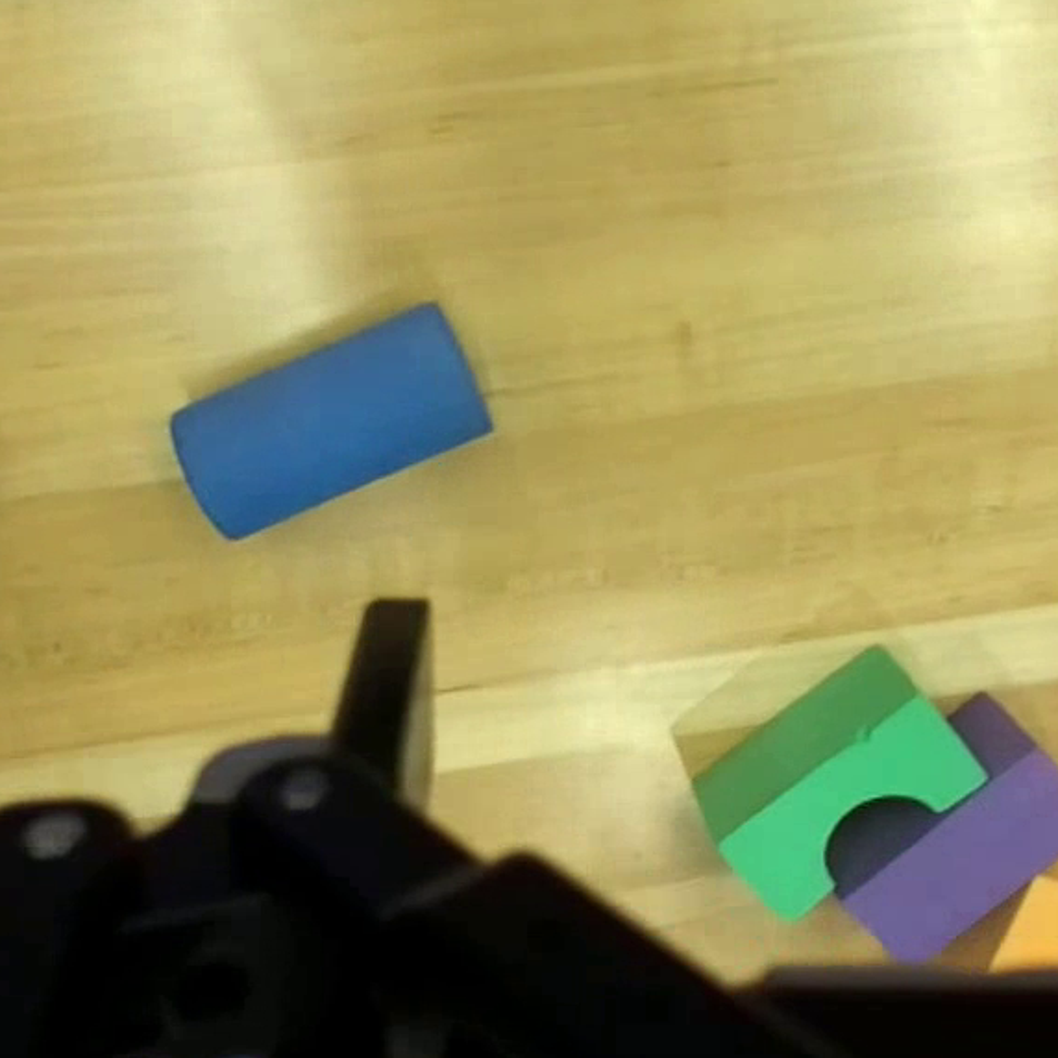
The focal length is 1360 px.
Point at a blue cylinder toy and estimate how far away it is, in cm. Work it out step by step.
Position in the image: (332, 422)
Opposite edges: (185, 483), (469, 362)
Size in the image = sqrt((469 - 185)^2 + (483 - 362)^2) = 309 px
Real size ≈ 7.8 cm
Depth = focal length * real size / size in the image = 1360 * 7.8 / 309 = 34.3 cm
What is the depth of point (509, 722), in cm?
41.3
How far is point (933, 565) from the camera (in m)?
0.416
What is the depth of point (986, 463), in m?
0.408
